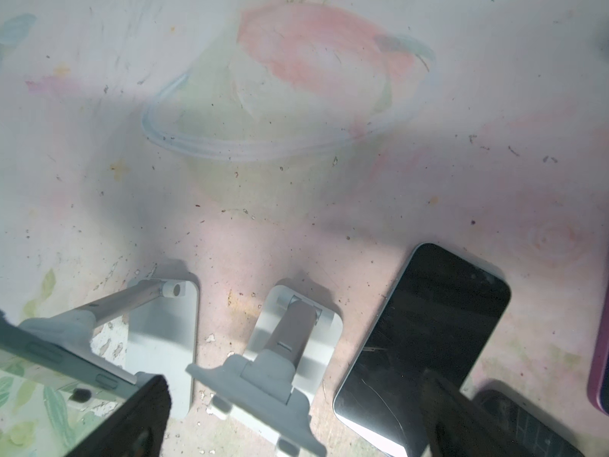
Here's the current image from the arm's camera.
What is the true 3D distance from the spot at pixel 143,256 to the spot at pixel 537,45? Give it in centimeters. around 37.7 centimetres
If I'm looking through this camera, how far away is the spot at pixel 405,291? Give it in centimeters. around 20.0 centimetres
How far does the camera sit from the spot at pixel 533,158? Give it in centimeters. around 21.0 centimetres
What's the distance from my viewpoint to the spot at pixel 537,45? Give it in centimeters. around 22.1 centimetres
